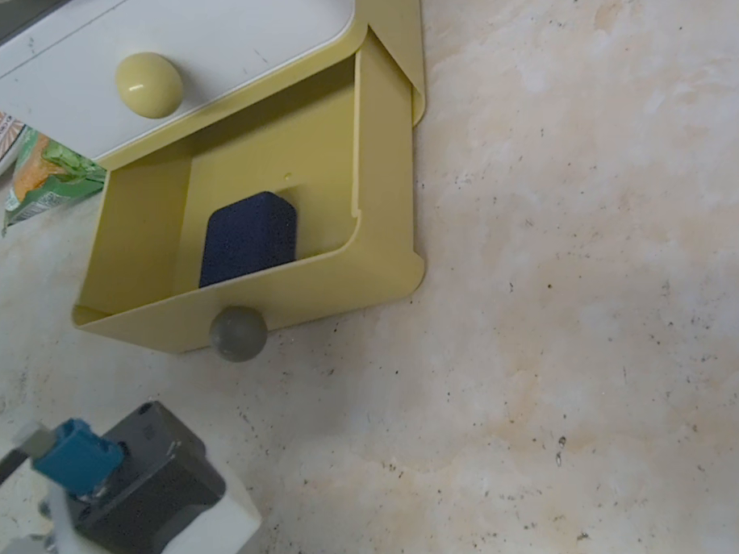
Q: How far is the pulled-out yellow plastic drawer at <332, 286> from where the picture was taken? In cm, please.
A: Roughly 28.5 cm
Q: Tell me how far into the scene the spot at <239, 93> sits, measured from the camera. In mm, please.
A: Roughly 321 mm
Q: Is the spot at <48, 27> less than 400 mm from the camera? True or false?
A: True
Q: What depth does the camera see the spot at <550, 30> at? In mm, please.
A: Roughly 296 mm
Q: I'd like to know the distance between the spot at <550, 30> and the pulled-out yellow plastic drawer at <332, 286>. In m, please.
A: Roughly 0.182 m
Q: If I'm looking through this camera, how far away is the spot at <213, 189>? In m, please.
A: Roughly 0.420 m
